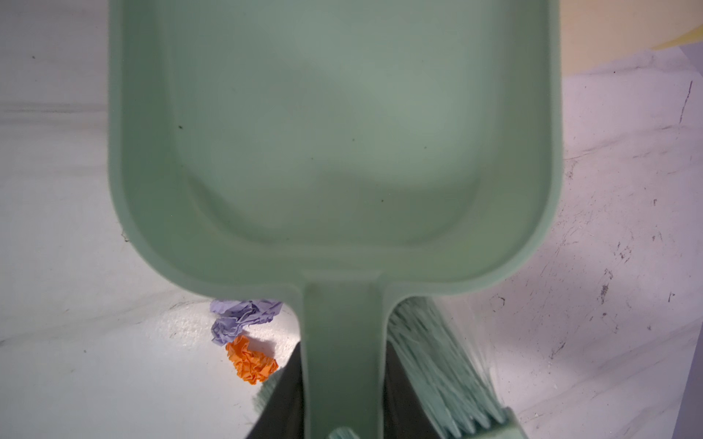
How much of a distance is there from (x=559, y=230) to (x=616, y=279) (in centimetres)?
15.9

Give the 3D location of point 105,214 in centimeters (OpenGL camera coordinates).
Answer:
(-16.8, 0.1, -17.4)

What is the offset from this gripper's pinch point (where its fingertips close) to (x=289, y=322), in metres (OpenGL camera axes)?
(-0.049, -0.037, -0.125)

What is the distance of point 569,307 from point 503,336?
0.408ft

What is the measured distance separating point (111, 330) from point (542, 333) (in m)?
0.46

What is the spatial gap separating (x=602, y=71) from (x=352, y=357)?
0.48 meters

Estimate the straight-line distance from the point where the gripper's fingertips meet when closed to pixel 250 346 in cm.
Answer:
15.1

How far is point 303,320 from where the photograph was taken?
7.1cm

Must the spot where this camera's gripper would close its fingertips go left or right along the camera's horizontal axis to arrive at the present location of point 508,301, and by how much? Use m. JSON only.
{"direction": "right", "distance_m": 0.203}

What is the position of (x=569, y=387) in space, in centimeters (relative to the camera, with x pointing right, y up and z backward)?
(32.6, -23.3, -35.8)

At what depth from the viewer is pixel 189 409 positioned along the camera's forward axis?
19.9 cm

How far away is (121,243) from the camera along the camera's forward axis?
178 mm

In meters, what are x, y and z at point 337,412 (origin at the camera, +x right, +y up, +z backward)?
(-0.002, -0.053, -0.072)

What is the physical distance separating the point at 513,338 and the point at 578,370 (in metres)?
0.15

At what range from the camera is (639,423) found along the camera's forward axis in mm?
430

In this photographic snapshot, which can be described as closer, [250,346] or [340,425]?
[340,425]

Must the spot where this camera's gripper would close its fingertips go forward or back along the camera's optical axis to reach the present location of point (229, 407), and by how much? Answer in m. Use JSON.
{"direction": "forward", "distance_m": 0.114}

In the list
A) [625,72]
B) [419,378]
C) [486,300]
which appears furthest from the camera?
[625,72]

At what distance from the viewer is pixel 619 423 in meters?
0.41

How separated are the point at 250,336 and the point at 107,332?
0.322 feet

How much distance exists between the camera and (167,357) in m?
0.19

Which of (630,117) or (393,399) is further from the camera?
(630,117)

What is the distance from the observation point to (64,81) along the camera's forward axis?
162 millimetres

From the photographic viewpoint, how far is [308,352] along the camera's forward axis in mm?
72

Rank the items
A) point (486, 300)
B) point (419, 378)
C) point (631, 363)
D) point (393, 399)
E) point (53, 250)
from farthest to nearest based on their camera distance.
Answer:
point (631, 363) → point (486, 300) → point (53, 250) → point (419, 378) → point (393, 399)

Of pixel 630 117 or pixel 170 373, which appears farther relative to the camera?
pixel 630 117

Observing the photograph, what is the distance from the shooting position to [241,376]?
7.94 inches
